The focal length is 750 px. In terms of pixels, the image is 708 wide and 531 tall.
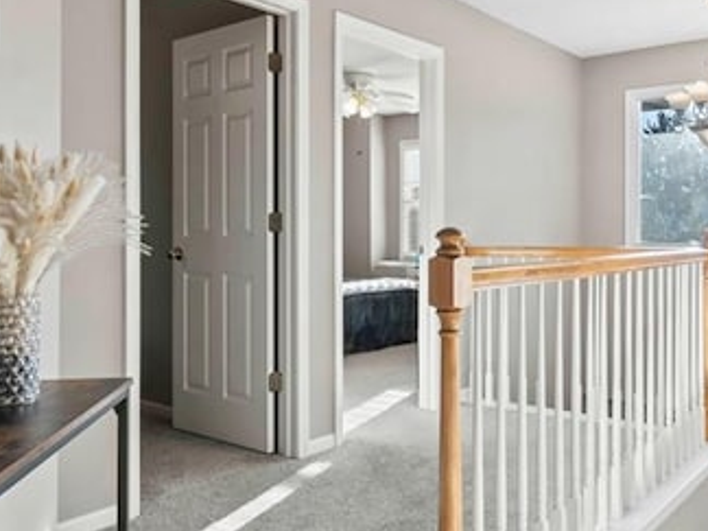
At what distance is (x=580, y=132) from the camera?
589 cm

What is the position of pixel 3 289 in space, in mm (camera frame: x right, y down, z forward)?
(-682, 40, 1609)

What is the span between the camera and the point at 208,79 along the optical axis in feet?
12.9

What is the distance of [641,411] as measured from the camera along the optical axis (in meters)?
2.78

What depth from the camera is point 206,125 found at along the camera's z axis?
3.97 metres

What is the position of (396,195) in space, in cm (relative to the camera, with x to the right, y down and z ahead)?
(54, -88, 929)

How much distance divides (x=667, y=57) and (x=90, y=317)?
4.55 metres

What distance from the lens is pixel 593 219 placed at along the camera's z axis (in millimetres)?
5879

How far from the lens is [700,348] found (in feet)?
11.4

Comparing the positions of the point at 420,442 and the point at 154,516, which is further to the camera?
the point at 420,442

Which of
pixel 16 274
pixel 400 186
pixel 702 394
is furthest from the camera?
pixel 400 186

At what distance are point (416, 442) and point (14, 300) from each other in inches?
99.5

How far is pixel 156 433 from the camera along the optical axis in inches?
161

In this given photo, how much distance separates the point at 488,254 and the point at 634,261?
0.97 meters

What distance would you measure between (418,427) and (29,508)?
2.41 m

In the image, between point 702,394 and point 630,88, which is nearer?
point 702,394

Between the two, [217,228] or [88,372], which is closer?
[88,372]

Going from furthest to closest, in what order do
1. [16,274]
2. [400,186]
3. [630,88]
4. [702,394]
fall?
[400,186] → [630,88] → [702,394] → [16,274]

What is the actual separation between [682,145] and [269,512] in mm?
4214

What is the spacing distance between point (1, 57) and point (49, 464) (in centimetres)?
100

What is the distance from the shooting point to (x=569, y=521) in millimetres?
2461

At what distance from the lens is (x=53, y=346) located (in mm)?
2128

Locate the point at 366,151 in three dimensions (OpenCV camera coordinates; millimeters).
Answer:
(167, -1418, 9306)
